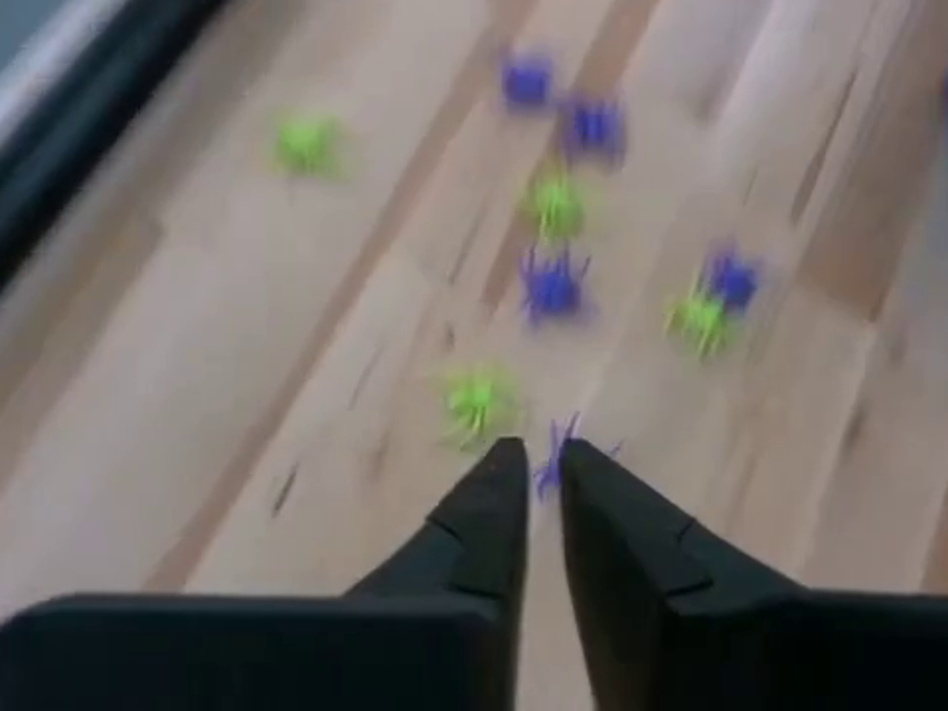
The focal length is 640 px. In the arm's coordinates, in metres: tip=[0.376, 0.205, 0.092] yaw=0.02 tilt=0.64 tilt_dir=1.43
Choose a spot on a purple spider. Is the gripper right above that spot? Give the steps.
Purple spider: pixel (550, 277)
Going straight down, the gripper lands at: (484, 506)
Gap right in the picture ≈ 0.024 m
Gap up in the picture ≈ 0.080 m
Picture right, in the arm's axes = (cos(yaw), sin(yaw)) = (cos(0.02), sin(0.02)) = (1.000, 0.020)
Picture up, in the arm's axes = (-sin(yaw), cos(yaw)) = (-0.020, 1.000)
Move = gap right * picture right + gap up * picture up = 0.024 * (1.000, 0.020) + 0.080 * (-0.020, 1.000) = (0.022, 0.080) m
Goal = tip + move = (0.376, 0.205) + (0.022, 0.080) = (0.398, 0.285) m
Distance to move = sqrt(0.022^2 + 0.080^2) = 0.083 m
Lined up (within 0.02 m)? 0.083 >= 0.02, so no
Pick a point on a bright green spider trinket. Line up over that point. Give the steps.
Bright green spider trinket: pixel (309, 135)
Going straight down, the gripper lands at: (484, 506)
Gap right in the picture ≈ -0.063 m
Gap up in the picture ≈ 0.128 m
Picture right, in the arm's axes = (cos(yaw), sin(yaw)) = (cos(0.02), sin(0.02)) = (1.000, 0.020)
Picture up, in the arm's axes = (-sin(yaw), cos(yaw)) = (-0.020, 1.000)
Move = gap right * picture right + gap up * picture up = -0.063 * (1.000, 0.020) + 0.128 * (-0.020, 1.000) = (-0.066, 0.127) m
Goal = tip + move = (0.376, 0.205) + (-0.066, 0.127) = (0.310, 0.332) m
Distance to move = sqrt((-0.066)^2 + 0.127^2) = 0.143 m
Lined up to begin with (within 0.02 m)? 0.143 >= 0.02, so no
